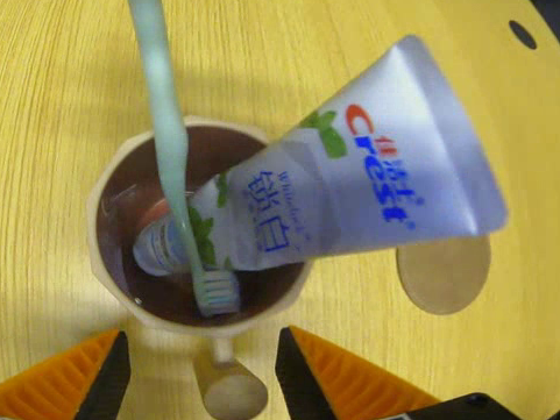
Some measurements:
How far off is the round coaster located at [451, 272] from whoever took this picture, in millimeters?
about 261 millimeters
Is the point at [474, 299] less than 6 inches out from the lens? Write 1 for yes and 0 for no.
0
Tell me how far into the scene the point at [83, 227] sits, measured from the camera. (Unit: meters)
about 0.19 meters
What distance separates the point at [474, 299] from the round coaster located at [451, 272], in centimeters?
about 4 centimeters
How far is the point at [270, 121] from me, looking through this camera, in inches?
about 10 inches
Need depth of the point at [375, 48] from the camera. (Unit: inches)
about 12 inches
